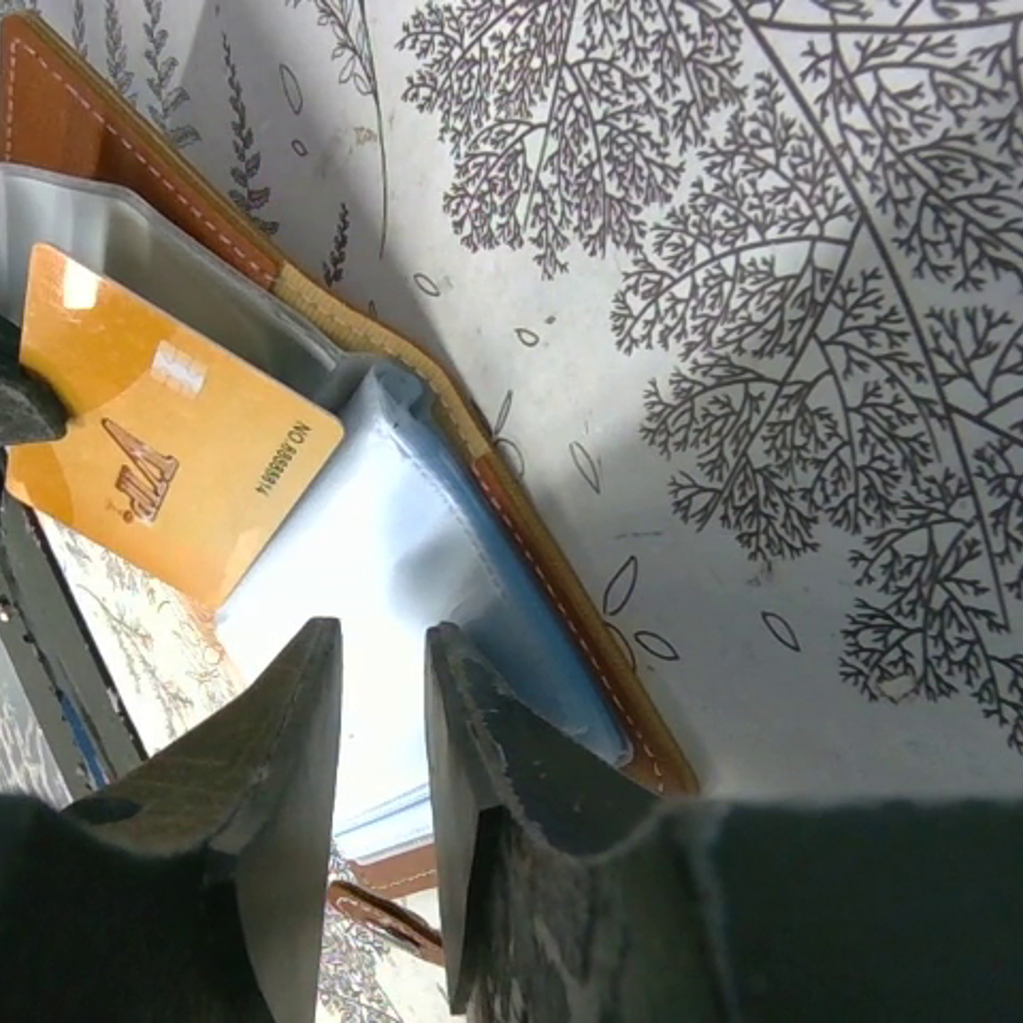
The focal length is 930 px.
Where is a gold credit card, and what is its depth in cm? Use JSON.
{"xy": [175, 474], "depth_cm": 16.8}
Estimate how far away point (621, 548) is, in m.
0.12
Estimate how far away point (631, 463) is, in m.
0.12
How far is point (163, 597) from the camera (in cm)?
26.8
